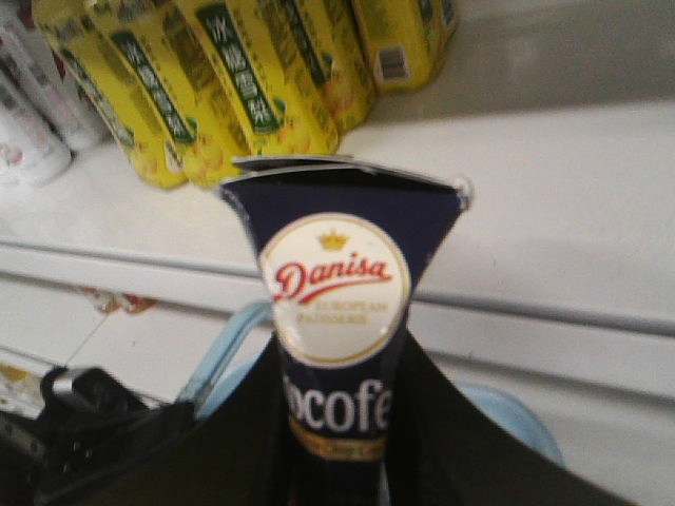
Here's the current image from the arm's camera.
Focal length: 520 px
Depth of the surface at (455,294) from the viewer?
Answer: ~272 mm
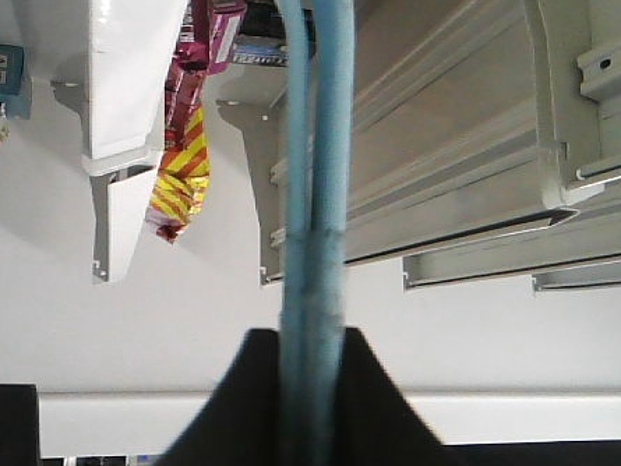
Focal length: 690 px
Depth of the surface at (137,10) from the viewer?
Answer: ~219 mm
